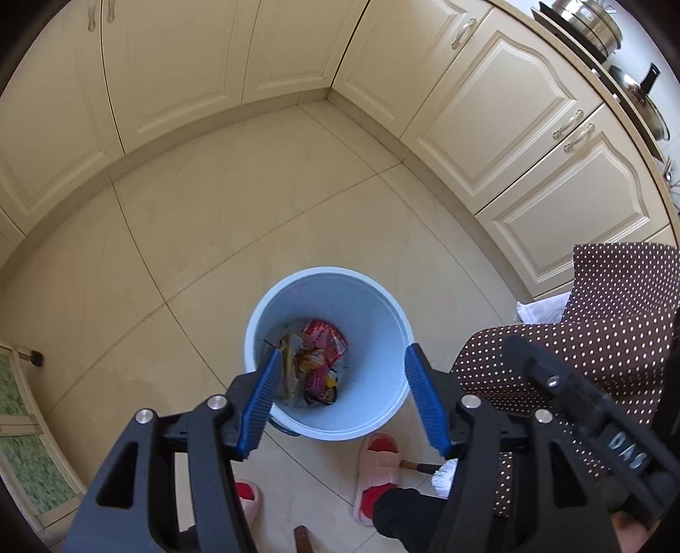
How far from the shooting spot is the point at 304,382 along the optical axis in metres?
0.518

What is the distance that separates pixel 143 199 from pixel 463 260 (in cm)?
107.4

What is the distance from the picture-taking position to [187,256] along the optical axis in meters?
0.568

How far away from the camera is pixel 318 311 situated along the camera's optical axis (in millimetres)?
523

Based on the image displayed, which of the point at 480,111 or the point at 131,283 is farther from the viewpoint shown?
the point at 480,111

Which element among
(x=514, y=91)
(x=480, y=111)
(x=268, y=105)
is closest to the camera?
(x=514, y=91)

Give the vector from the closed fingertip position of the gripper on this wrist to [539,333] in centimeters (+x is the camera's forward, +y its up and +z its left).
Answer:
(13.8, -3.1, -26.1)

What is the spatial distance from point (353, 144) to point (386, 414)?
92.8 centimetres

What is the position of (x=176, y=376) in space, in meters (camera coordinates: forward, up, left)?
(0.465, -0.204, 0.364)

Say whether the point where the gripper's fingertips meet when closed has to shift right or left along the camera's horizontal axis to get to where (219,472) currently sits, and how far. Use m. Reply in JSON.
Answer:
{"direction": "left", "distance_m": 0.031}

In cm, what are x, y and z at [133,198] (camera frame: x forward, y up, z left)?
(55.7, 25.2, 61.4)

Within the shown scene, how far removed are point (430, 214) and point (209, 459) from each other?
0.976 meters

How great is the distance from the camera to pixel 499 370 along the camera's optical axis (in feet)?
1.010

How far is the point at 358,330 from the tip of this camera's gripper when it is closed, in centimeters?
38.4

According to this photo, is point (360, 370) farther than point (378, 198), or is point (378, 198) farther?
point (378, 198)

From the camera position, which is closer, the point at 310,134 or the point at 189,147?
the point at 189,147

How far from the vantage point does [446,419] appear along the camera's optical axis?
7.4cm

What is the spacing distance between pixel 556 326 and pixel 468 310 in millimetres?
566

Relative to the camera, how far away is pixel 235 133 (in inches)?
29.86

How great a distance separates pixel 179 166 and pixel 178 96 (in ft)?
0.757

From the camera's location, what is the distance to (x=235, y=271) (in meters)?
0.599

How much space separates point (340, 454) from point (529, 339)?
476 mm

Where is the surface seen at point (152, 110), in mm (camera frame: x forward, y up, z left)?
(462, 483, 530)

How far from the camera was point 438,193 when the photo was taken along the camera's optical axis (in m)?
0.933

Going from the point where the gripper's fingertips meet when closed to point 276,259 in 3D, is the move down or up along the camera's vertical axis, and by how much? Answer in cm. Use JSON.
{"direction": "up", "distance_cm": 9.6}

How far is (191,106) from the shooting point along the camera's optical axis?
1.840 feet

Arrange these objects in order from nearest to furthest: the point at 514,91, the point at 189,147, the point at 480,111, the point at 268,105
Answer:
the point at 514,91 < the point at 480,111 < the point at 189,147 < the point at 268,105
